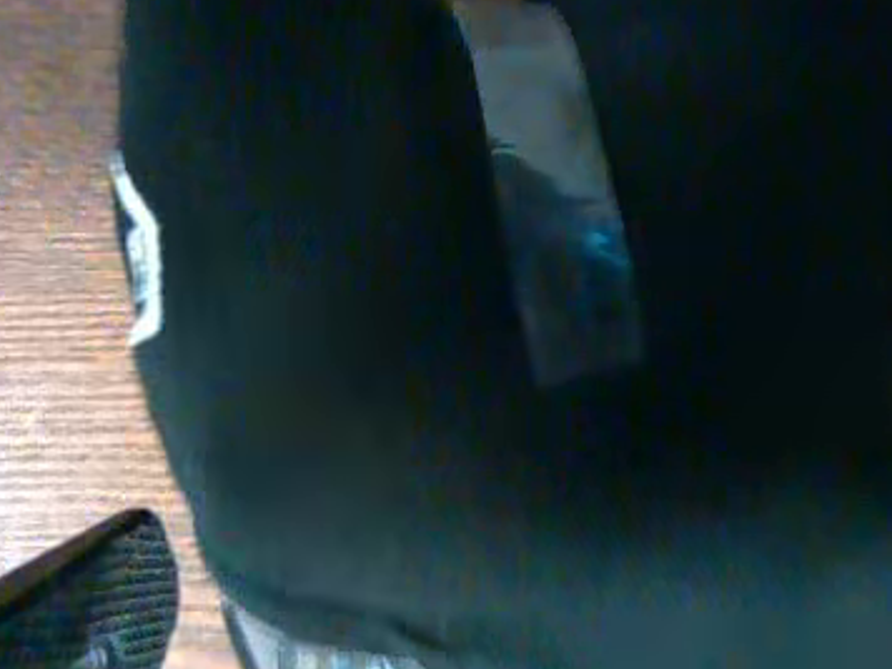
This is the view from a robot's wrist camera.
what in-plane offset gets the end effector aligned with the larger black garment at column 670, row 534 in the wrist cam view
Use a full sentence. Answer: In the wrist camera view, aligning the jaws with the larger black garment at column 670, row 534 takes a move of 0.013 m right and 0.004 m up.
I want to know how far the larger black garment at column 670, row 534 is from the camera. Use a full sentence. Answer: The larger black garment at column 670, row 534 has a depth from the camera of 0.092 m.
